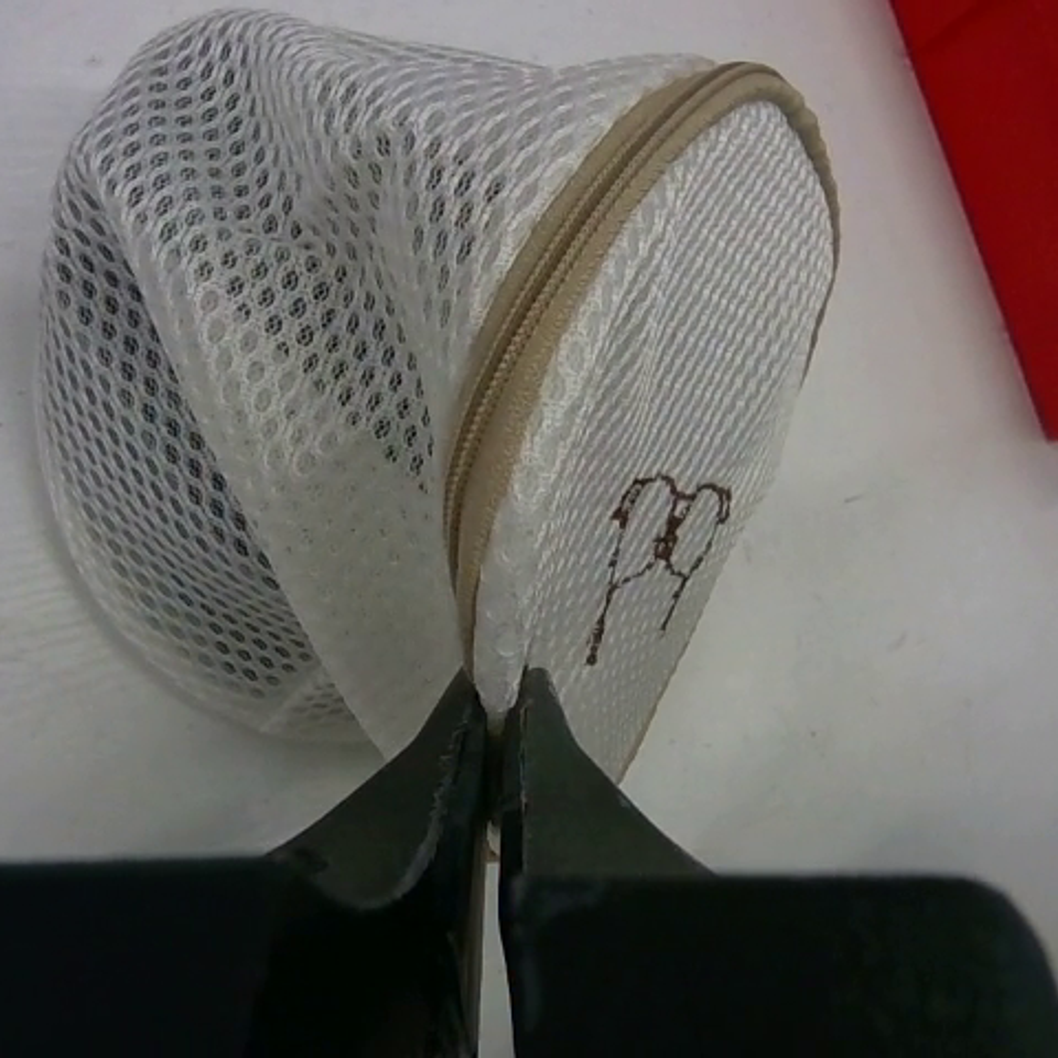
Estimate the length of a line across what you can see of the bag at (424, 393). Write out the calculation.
True size ~ 14.9 cm
Endpoints: (43, 354), (782, 430)
Size in the image = sqrt((782 - 43)**2 + (430 - 354)**2) = 743 px
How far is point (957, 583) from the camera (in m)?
0.359
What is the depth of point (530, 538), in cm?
12.0
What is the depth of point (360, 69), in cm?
13.7
